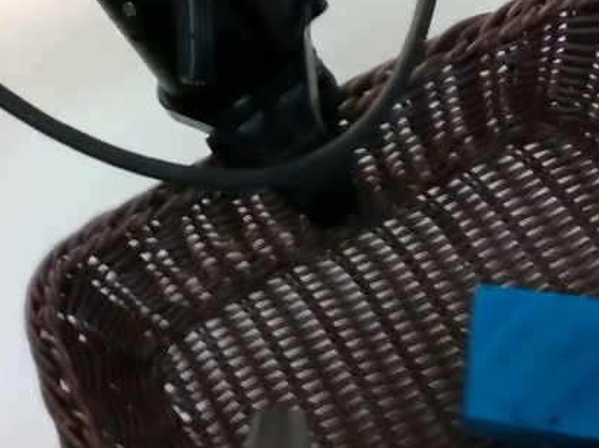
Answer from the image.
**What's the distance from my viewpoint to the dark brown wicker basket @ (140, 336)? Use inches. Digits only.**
18.3

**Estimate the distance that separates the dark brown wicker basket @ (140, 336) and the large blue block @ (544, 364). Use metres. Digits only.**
0.200

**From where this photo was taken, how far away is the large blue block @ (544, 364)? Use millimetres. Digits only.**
406

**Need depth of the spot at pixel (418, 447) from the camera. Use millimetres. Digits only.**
448

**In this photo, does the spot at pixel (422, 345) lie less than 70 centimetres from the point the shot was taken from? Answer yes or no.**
yes

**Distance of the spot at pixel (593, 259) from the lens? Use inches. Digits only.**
18.8

